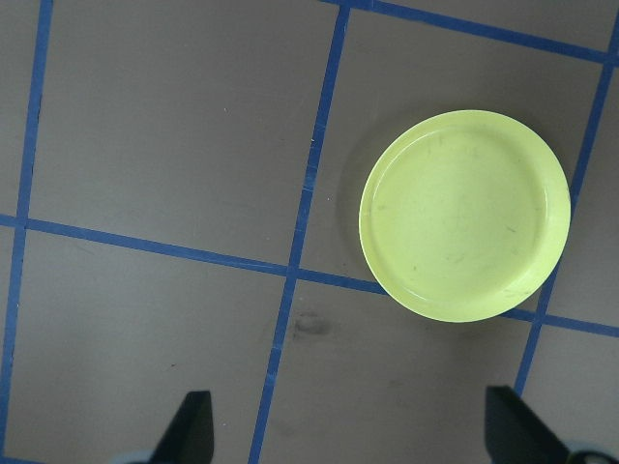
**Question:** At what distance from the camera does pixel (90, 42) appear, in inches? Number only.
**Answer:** 14.7

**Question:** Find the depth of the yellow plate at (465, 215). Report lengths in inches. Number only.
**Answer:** 15.8

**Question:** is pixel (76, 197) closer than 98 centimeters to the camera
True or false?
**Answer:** True

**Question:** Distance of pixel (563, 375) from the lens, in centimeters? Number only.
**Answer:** 43.3

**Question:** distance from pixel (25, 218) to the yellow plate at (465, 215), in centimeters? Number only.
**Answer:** 39.1

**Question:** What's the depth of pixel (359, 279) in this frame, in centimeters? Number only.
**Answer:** 41.2

